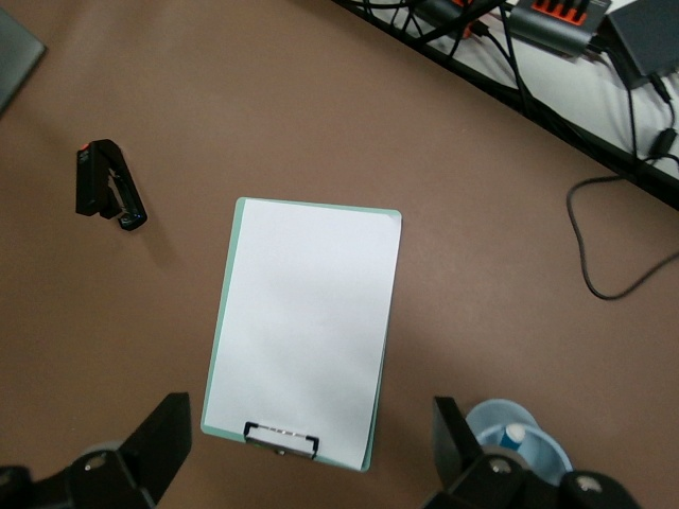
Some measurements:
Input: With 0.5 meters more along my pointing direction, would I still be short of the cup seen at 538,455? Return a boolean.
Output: false
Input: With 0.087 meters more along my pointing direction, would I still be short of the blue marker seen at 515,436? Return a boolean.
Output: true
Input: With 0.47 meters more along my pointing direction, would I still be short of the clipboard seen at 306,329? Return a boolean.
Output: false
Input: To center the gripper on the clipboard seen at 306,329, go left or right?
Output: left
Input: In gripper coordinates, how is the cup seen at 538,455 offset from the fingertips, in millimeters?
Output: right by 202 millimeters, down by 158 millimeters, forward by 210 millimeters
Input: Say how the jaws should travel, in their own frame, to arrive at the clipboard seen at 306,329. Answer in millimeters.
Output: left by 30 millimeters, down by 69 millimeters, forward by 335 millimeters
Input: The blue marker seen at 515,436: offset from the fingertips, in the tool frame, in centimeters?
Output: right by 15.3 centimeters, down by 10.5 centimeters, forward by 15.4 centimeters
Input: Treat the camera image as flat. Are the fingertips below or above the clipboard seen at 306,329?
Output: below
